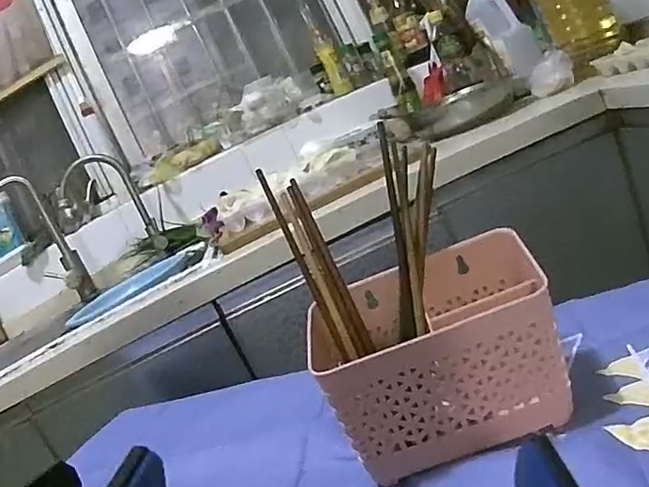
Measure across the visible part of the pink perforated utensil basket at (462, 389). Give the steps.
Physical size ≈ 15.6 cm
Edge pixels: (326, 398), (554, 318)
Size in pixels = sqrt((554 - 326)^2 + (398 - 318)^2) = 242 px
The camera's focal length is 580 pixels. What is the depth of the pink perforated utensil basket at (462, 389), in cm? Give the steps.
Depth = focal length * physical size / size in pixels = 580 * 15.6 / 242 = 37.4 cm
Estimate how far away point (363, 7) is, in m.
1.38
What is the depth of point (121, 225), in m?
1.33
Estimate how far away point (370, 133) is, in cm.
107.7
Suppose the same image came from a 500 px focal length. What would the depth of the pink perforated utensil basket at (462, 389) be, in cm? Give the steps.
Depth = focal length * physical size / size in pixels = 500 * 15.6 / 242 = 32.2 cm
